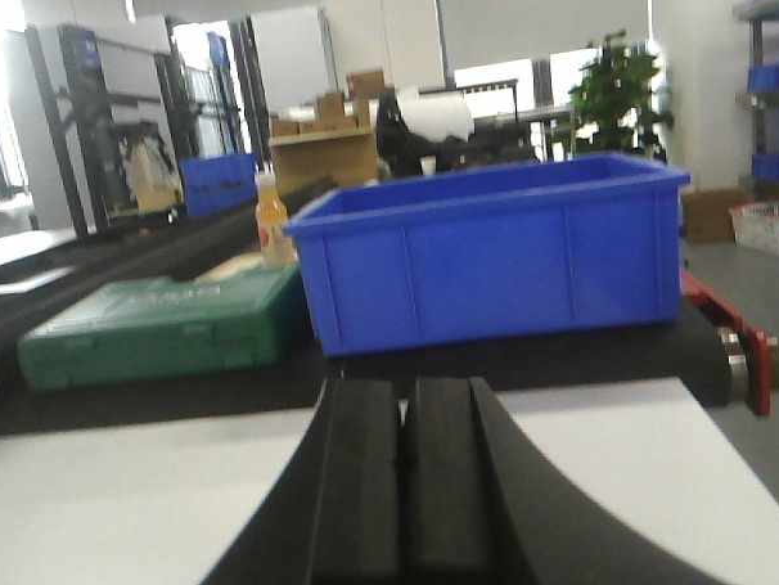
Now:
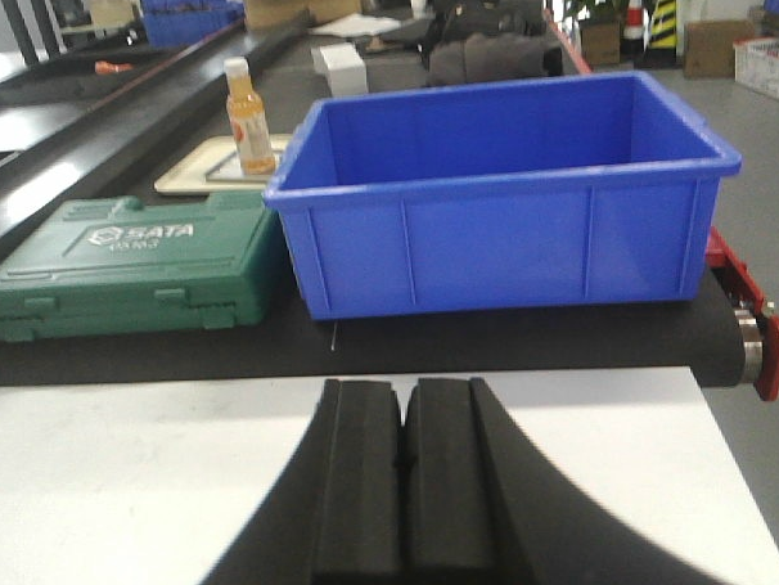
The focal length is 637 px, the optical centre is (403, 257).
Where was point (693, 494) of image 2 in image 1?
[684, 456]
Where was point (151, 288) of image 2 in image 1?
[179, 326]
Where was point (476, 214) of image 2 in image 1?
[468, 240]
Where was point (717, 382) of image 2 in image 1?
[709, 392]
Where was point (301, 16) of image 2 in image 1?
[325, 180]
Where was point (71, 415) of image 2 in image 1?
[94, 444]
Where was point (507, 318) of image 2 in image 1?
[504, 344]
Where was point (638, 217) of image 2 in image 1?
[611, 237]
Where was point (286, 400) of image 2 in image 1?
[297, 421]
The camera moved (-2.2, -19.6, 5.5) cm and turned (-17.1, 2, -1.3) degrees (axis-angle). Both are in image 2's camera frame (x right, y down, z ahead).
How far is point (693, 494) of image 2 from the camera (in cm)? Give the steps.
In image 1: (684, 456)
Lens distortion: small
With the camera's turn undone = (684, 456) rotated by (17.1, -2, 1.3) degrees = (643, 264)
Parallax in y = 264 - 494 = -230 px
Pixels from centre = 264 - 257 = 7 px
Depth = (focal length × move down - pixels from centre × move ahead) / parallax = (637 × (-19.6) - 7 × 5.5) / (-230) = (-12485.2 - 38.5) / (-230) = -12523.7 / (-230) = 54.5 cm
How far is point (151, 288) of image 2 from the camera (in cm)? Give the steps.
In image 1: (179, 326)
Lens distortion: small
With the camera's turn undone = (179, 326) rotated by (17.1, -2, 1.3) degrees = (151, 128)
Parallax in y = 128 - 288 = -160 px
Pixels from centre = 128 - 257 = -129 px
Depth = (focal length × move down - pixels from centre × move ahead) / parallax = (637 × (-19.6) - (-129) × 5.5) / (-160) = (-12485.2 - (-709.5)) / (-160) = -11775.7 / (-160) = 73.6 cm
